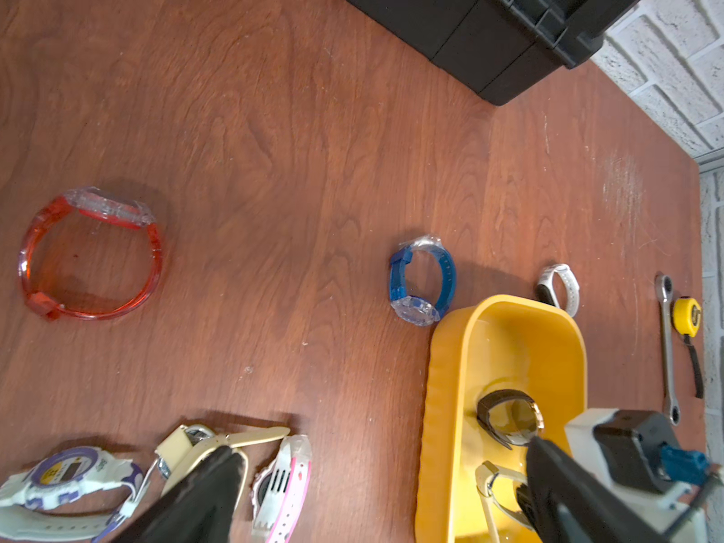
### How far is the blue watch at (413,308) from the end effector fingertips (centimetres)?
17.5

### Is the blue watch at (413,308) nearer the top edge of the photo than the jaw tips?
yes

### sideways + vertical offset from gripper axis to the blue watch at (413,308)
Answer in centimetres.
right 2.2, down 5.5

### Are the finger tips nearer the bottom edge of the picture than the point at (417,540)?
no

